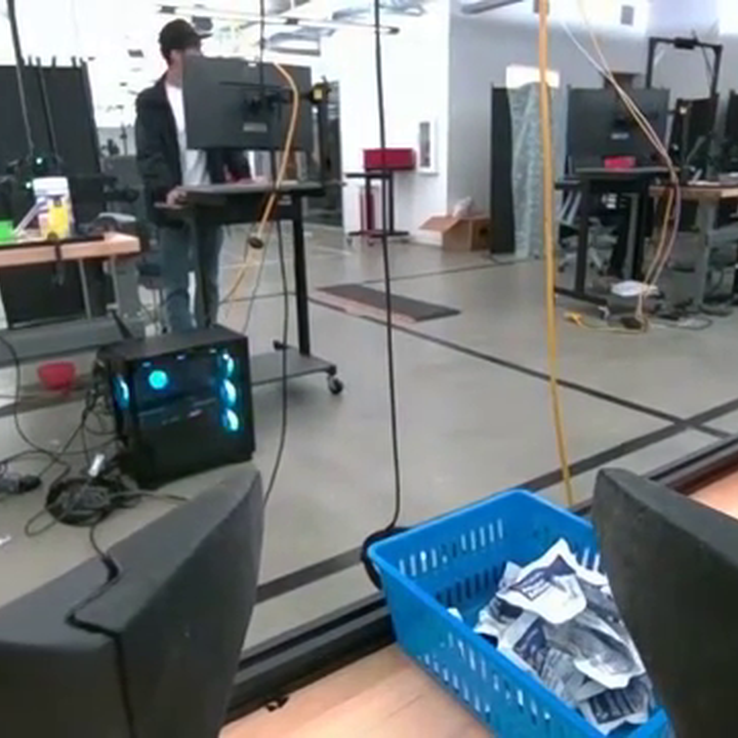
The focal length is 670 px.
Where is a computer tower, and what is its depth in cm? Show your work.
Location: (175, 376)
Edges: (114, 420), (251, 385)
Size in pixels = sqrt((251 - 114)^2 + (420 - 385)^2) = 141 px
True size ≈ 46.5 cm
Distance = focal length * true size / size in pixels = 670 * 46.5 / 141 = 221.0 cm
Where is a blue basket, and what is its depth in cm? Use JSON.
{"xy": [443, 562], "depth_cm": 35.2}
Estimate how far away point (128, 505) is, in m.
2.076
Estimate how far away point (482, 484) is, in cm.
202.2
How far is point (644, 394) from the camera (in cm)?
265.5
